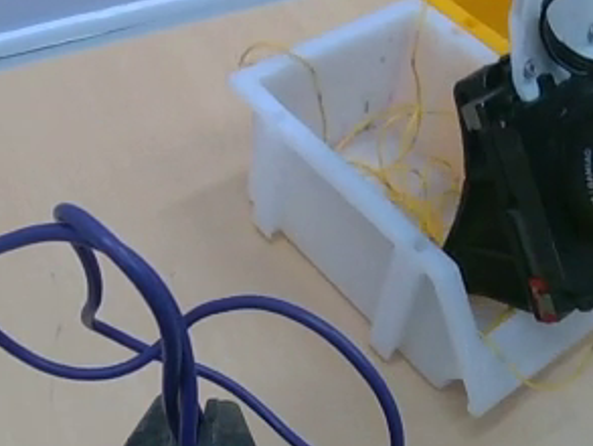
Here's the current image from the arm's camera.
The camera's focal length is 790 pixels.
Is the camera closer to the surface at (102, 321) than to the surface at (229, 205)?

Yes

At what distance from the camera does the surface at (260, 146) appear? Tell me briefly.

Close to 0.372 meters.

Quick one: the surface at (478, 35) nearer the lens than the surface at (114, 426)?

No

